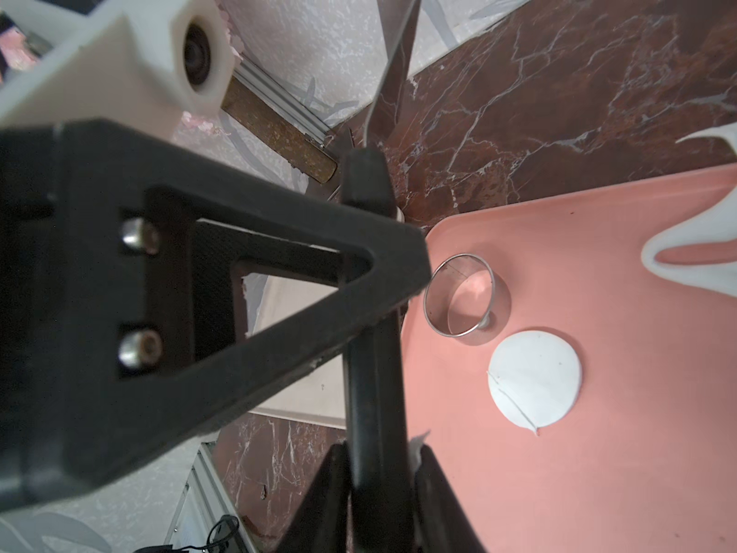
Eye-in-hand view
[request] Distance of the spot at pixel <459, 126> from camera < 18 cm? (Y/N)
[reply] N.
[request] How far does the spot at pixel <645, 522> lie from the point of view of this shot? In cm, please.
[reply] About 16.4 cm.
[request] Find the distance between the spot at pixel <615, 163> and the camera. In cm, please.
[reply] About 24.2 cm.
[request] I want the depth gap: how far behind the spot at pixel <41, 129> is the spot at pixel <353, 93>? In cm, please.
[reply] About 61.1 cm.
